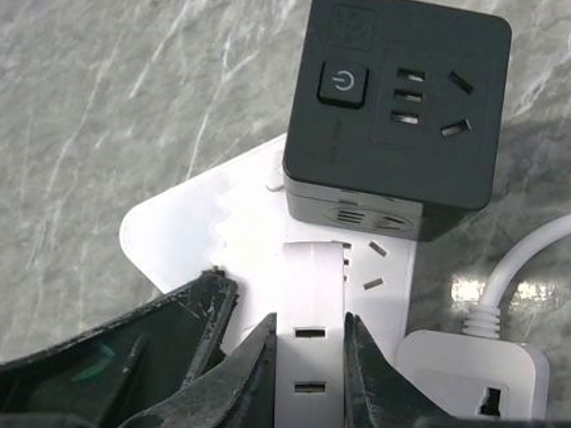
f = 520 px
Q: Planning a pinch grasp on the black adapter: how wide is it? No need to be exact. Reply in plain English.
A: roughly 6 cm
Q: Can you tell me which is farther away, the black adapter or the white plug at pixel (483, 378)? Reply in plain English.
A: The white plug sits farther back.
